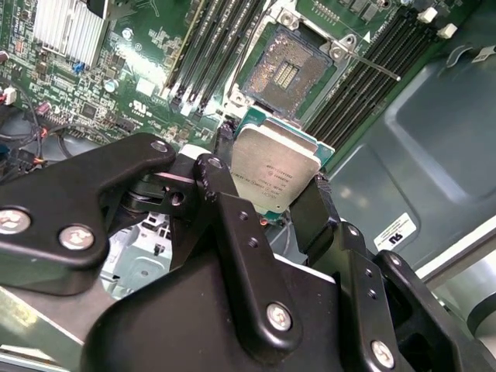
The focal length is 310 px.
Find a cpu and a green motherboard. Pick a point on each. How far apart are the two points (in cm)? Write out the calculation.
Cpu: at (275, 166), depth ≈ 14.5 cm
Green motherboard: at (132, 116), depth ≈ 27.1 cm
Difference in the image plane ≈ 12.6 cm
Depth difference = 27.1 − 14.5 = 12.6 cm
Total distance = √(difference in the image plane² + depth difference²) = √(12.6² + 12.6²) = 17.8 cm
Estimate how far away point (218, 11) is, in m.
0.221
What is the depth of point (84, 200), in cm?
7.0
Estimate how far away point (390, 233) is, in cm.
20.3
